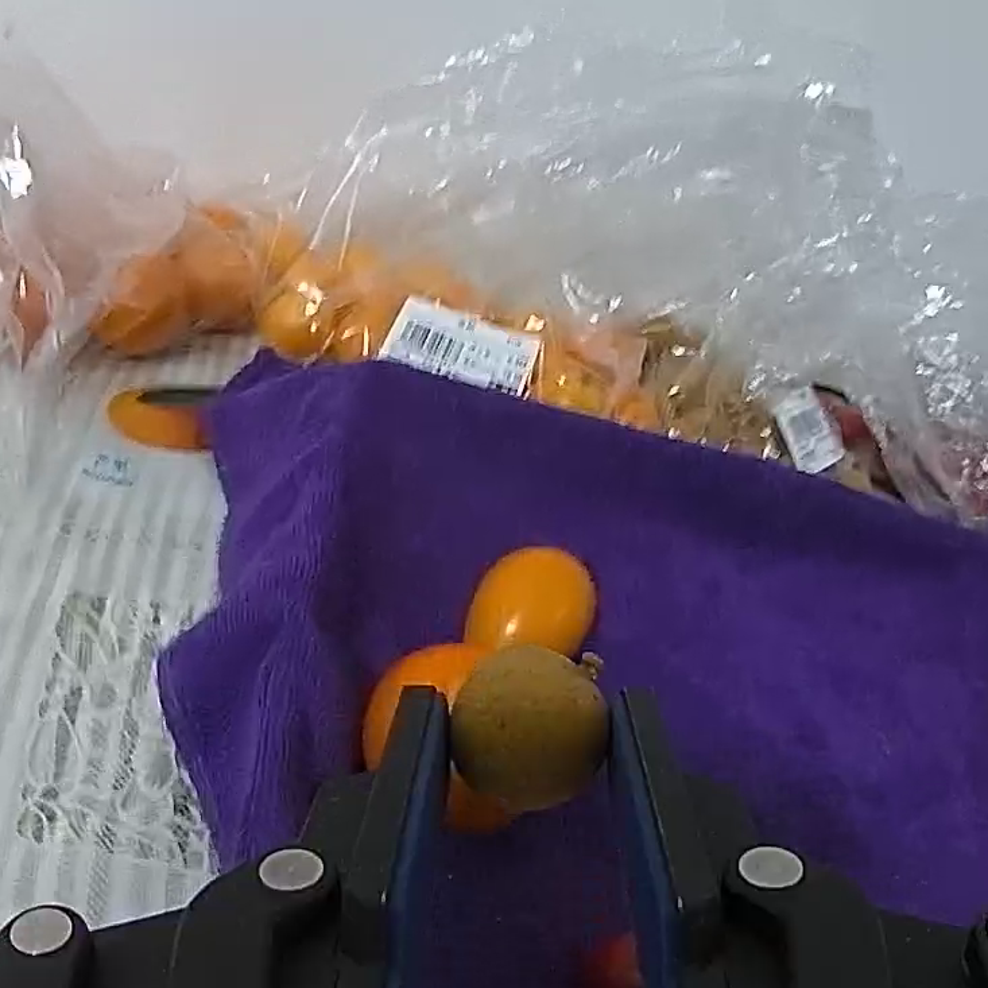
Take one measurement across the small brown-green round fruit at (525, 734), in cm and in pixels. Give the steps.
Physical size ≈ 2.3 cm
Endpoints: (491, 795), (567, 660)
Size in the image = sqrt((567 - 491)^2 + (795 - 660)^2) = 155 px
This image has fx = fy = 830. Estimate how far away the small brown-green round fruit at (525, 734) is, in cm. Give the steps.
Distance from the camera = focal length * physical size / size in the image = 830 * 2.3 / 155 = 12.3 cm
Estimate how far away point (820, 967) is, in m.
0.06
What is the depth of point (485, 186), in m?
0.34
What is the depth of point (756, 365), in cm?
35.5
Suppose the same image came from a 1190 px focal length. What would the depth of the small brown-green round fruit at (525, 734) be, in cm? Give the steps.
Distance from the camera = focal length * physical size / size in the image = 1190 * 2.3 / 155 = 17.7 cm
